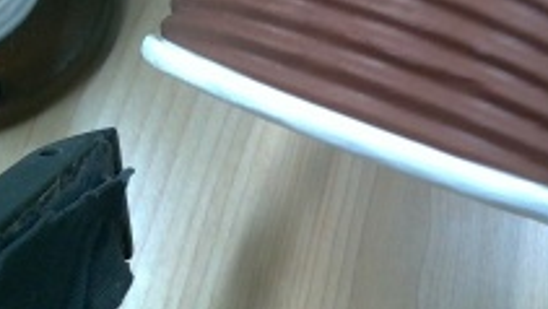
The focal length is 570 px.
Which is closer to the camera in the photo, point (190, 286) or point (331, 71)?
point (331, 71)

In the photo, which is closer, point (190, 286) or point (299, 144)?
point (190, 286)

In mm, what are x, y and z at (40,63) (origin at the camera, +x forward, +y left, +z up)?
(182, 70, 28)

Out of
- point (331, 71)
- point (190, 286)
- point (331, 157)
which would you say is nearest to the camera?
point (331, 71)

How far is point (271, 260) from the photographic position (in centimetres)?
17.7

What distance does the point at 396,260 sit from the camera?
18.1 cm

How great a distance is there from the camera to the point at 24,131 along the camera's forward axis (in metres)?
0.18

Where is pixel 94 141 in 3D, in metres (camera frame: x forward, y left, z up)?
(0.087, 0.026, 0.002)

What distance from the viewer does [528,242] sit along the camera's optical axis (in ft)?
0.62

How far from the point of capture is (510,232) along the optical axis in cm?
18.8

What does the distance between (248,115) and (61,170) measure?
11.9 centimetres

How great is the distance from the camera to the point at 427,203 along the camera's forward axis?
7.45 inches

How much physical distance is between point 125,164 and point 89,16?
0.05 meters

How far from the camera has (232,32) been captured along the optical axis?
2.26 inches

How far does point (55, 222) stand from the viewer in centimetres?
7.5

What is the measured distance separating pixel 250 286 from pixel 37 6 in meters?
0.11

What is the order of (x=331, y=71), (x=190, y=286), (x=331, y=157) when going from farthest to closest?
(x=331, y=157) → (x=190, y=286) → (x=331, y=71)

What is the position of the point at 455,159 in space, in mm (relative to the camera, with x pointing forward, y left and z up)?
(59, -20, -1)

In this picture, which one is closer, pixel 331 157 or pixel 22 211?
pixel 22 211

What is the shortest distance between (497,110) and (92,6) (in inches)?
6.43

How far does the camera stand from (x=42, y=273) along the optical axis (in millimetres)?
73

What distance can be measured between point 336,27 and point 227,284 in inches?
5.20

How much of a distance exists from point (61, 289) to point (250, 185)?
111mm
